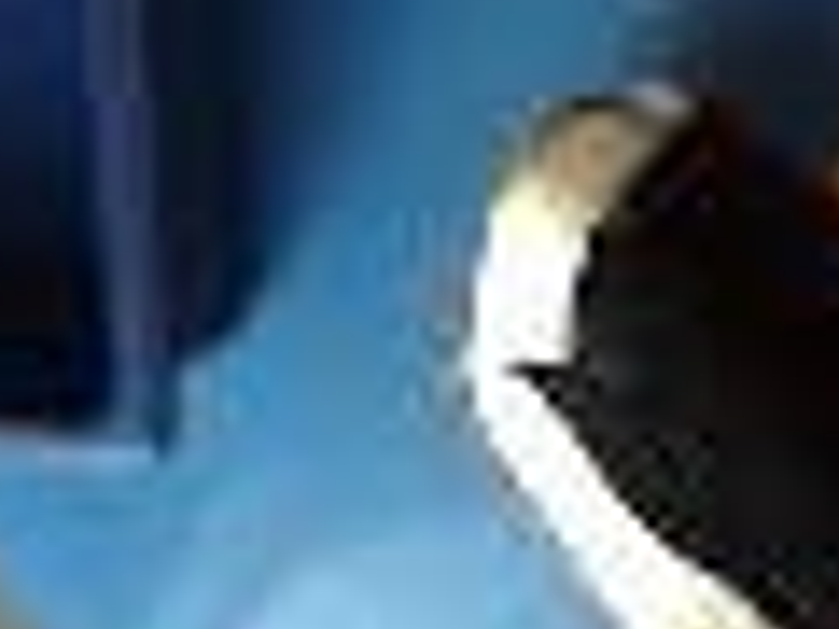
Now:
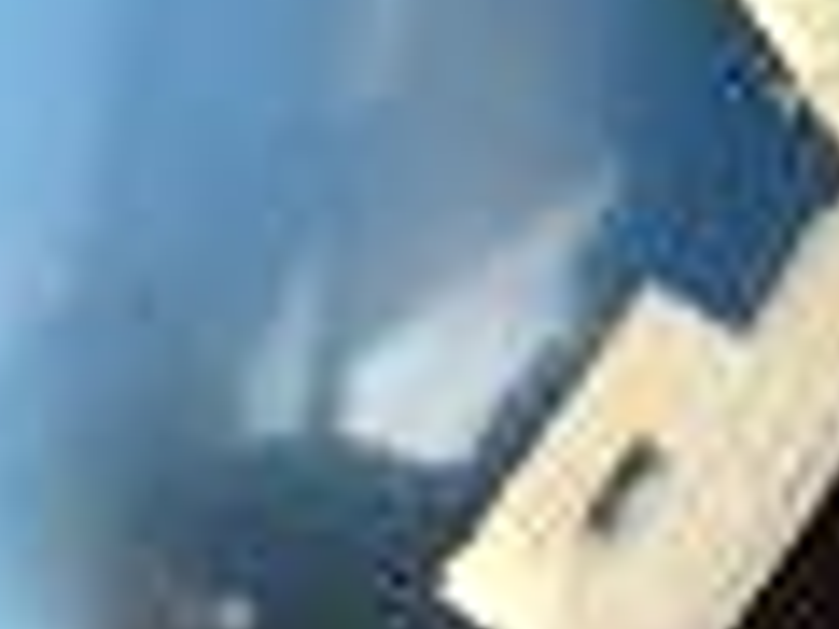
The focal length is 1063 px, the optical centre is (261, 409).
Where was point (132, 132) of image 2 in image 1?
out of view
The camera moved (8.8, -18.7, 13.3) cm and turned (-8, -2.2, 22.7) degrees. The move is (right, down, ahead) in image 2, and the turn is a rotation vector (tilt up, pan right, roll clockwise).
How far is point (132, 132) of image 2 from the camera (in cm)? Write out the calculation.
Same point in image 1: out of view, so can't triangulate
Depth by eye ≈ 11.2 cm
